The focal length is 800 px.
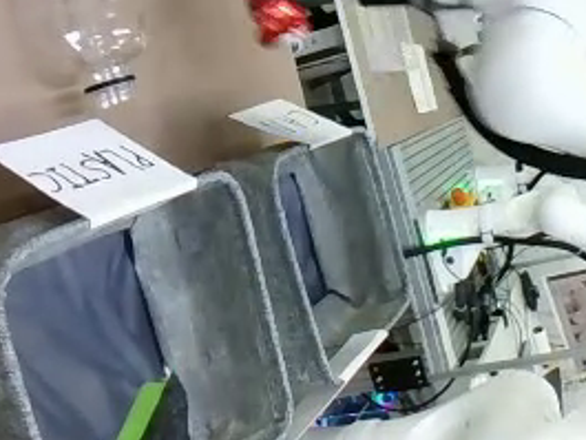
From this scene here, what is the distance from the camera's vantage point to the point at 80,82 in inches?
24.05

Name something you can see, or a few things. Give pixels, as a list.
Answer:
- red can (281,21)

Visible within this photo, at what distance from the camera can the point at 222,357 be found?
26.65 inches

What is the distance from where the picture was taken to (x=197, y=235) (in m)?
0.664

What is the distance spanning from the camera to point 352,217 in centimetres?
92.6

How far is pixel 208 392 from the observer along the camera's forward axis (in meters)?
0.674

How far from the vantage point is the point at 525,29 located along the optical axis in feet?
1.929
